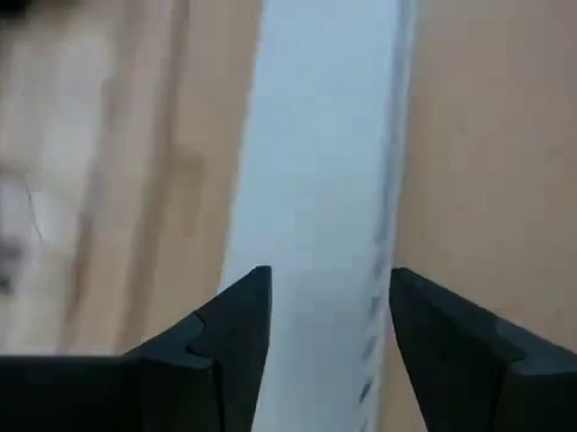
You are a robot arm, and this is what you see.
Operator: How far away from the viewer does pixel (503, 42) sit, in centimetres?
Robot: 16.7cm
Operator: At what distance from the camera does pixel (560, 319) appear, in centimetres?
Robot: 13.8cm
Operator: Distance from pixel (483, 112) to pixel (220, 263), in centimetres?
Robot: 14.1cm
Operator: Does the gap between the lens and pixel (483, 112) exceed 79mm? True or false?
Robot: true
